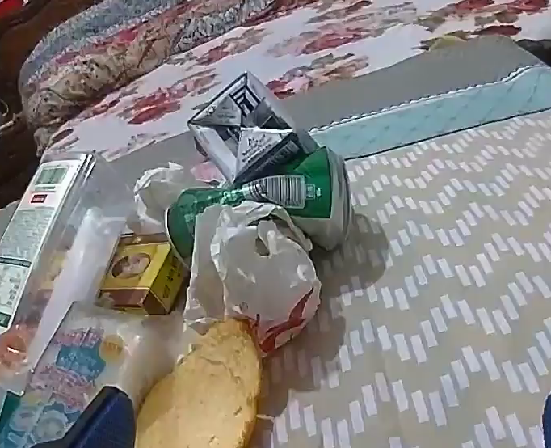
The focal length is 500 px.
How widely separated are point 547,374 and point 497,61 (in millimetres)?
408

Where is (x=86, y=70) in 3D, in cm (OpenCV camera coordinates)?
(-58.7, -46.9, 140.3)

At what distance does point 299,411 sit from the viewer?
0.710 ft

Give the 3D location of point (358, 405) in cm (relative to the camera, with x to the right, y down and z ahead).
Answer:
(3.5, 8.0, 20.7)

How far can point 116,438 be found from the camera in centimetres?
10.0

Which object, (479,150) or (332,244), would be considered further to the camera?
(479,150)

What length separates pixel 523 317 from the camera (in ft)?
0.698

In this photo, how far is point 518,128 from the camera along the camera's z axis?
356 mm

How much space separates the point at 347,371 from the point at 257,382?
43 millimetres

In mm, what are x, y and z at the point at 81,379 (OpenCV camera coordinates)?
(-97, 73, 222)

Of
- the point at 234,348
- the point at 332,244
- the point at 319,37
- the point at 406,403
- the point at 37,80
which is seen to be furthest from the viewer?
the point at 37,80

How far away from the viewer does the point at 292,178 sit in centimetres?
25.6

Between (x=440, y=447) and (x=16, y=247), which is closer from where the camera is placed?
(x=440, y=447)

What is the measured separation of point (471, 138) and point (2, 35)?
2.362 metres

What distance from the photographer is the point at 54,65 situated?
1638mm

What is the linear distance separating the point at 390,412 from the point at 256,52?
108.9 cm

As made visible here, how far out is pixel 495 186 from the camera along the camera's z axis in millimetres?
302

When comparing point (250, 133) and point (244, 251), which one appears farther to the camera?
point (250, 133)

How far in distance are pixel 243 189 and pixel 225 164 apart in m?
0.018

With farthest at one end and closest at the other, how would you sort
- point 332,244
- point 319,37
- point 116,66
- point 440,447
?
point 116,66 → point 319,37 → point 332,244 → point 440,447

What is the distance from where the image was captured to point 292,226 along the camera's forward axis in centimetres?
25.1

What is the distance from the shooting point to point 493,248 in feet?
0.843

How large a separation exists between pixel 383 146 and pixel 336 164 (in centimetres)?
14.0
